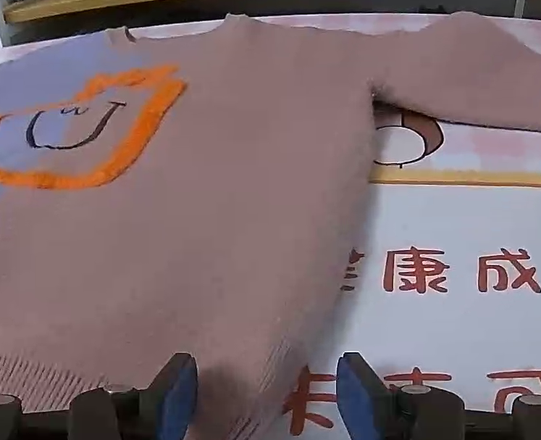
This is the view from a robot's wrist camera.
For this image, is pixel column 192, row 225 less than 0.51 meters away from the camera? yes
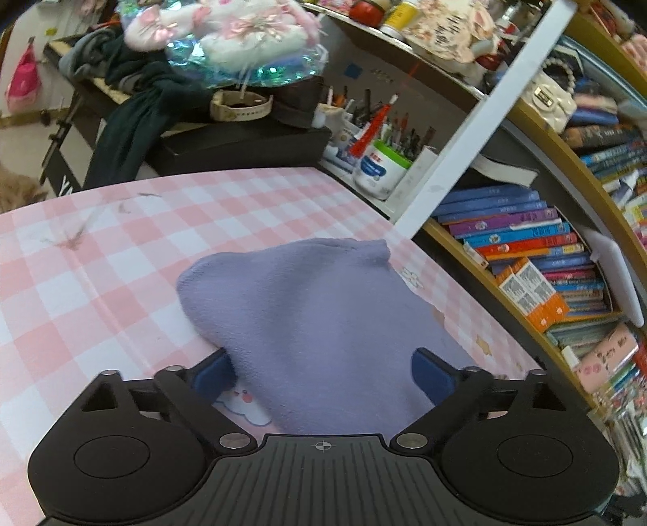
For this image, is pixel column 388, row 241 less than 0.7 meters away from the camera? yes
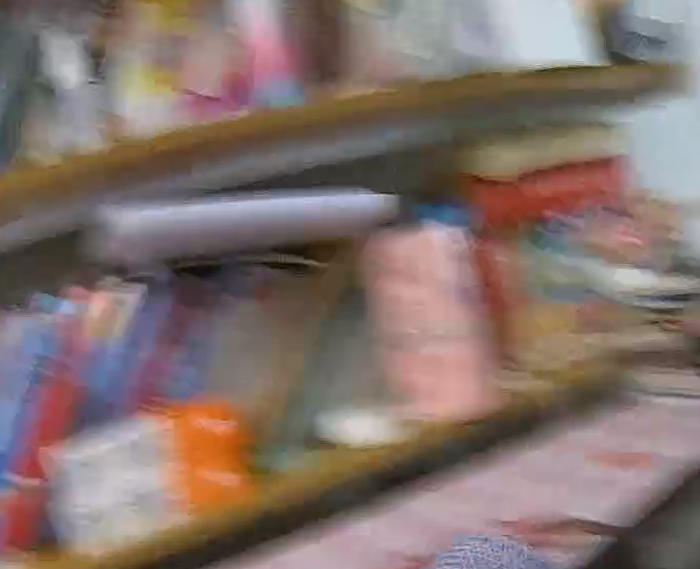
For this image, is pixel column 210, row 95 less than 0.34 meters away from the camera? no
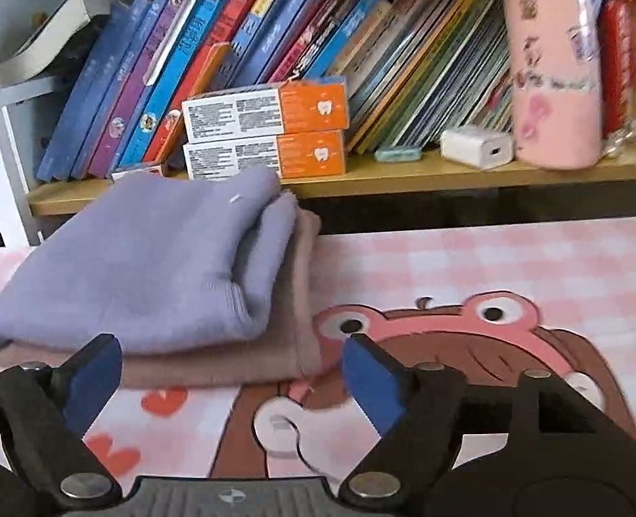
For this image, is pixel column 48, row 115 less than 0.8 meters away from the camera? yes
